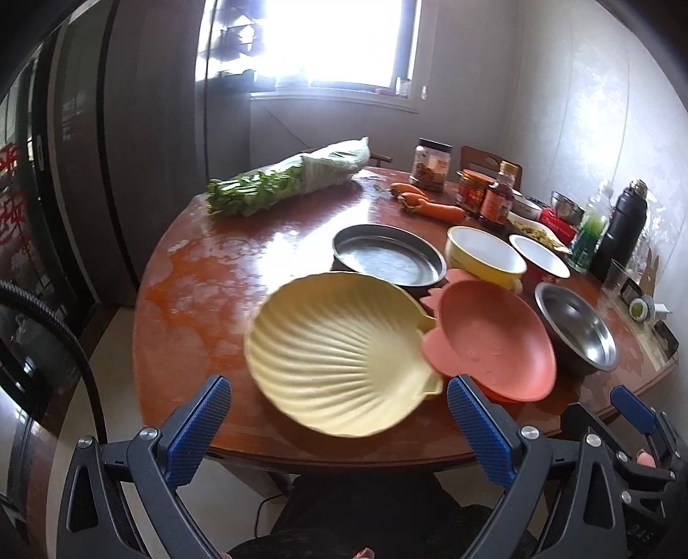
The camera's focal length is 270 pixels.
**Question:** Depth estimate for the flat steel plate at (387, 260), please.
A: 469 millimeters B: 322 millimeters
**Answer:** B

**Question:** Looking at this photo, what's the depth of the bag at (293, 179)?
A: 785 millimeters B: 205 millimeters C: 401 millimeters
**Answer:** C

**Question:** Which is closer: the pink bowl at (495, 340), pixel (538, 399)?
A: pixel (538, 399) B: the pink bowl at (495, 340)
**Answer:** A

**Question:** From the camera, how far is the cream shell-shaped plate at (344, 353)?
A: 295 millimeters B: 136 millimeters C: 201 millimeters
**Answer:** C

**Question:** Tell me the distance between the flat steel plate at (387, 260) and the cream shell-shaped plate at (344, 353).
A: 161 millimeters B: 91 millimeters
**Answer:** A

